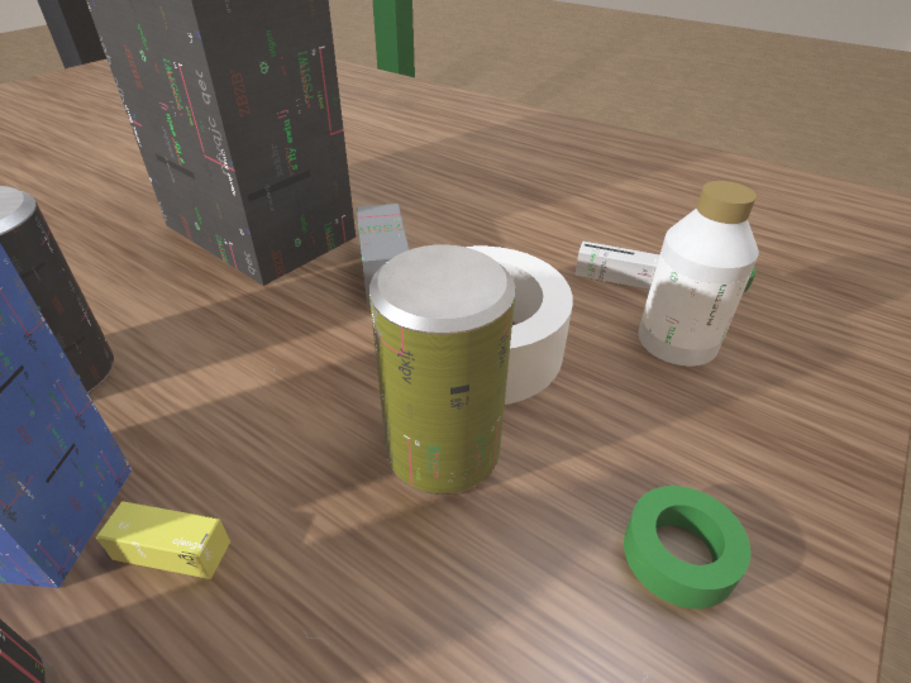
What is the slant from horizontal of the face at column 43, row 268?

about 90 deg

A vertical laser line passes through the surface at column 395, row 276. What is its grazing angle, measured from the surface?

about 90 deg

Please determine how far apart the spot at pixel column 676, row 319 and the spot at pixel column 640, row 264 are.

about 8.7 centimeters

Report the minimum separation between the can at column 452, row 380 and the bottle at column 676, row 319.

about 13.6 centimeters

